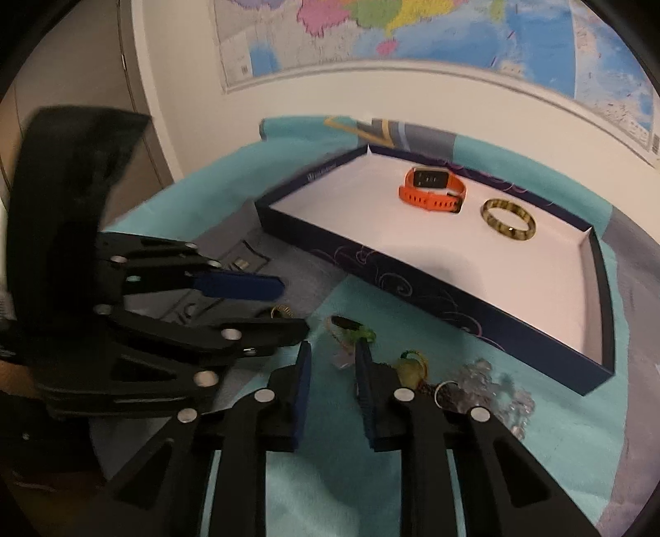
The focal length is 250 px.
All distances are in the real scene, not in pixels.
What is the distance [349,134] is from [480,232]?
0.302 m

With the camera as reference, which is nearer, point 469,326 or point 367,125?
point 469,326

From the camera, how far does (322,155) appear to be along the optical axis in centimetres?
35.5

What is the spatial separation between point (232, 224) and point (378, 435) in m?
0.241

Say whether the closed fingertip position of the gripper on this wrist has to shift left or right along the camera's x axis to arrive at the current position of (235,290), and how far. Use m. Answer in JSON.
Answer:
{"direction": "left", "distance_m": 0.060}

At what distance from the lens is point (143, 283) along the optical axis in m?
0.117

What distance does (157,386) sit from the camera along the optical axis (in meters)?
0.065

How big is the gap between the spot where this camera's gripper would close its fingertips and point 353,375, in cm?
1.6

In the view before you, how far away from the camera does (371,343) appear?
14.1cm

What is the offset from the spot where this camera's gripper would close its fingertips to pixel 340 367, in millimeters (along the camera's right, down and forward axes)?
(4, 8, 4)

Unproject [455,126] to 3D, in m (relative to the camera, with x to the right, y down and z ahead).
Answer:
(0.177, -0.228, 0.278)

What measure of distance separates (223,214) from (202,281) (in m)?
0.158

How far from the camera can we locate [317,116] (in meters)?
0.408

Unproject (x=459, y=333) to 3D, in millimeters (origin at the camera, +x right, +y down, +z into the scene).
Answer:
(77, 28, 137)

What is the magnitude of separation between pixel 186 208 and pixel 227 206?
75mm

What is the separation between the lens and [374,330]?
0.482 feet

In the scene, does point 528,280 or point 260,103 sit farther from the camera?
point 260,103

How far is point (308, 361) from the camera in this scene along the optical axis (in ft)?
0.341

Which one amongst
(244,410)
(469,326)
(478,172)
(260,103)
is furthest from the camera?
(260,103)

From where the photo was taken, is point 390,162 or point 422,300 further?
point 390,162

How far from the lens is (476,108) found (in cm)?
23.8

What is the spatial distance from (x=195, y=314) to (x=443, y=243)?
20.2 cm

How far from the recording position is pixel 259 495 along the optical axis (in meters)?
0.041

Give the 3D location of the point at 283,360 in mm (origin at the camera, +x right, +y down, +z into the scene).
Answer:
(-28, 43, 140)

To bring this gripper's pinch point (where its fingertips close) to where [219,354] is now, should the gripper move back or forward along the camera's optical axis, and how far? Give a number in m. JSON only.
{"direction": "back", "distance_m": 0.036}

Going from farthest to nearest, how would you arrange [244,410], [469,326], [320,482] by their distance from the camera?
[469,326] → [320,482] → [244,410]

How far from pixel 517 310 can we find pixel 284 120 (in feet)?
1.747
